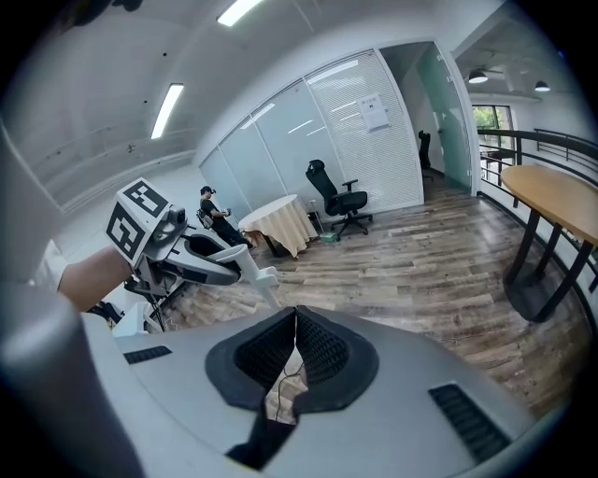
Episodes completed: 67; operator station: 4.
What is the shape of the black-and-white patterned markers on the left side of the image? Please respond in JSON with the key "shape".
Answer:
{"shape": "square"}
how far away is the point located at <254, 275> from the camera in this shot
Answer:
I'd estimate 20cm.
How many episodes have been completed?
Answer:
67 episodes
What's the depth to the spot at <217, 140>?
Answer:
Estimated at 253cm.
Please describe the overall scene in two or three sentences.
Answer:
The scene is a bright indoor room with wood-look flooring, glass partitions and white walls, viewed through a fisheye lens. A gripper with dark jaws occupies the foreground, while an arm and a second device bearing black-and-white markers appear on the left. Further back are a person in dark clothing, a table with a pale cloth, a black office chair and, on the right, a wooden-topped table beside a railing.
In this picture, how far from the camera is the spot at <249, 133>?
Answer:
Looks like 219cm.
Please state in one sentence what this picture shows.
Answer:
The picture shows a wide-angle view of an indoor office space, with a gripper in the foreground and a person standing near a cloth-covered table in the background.
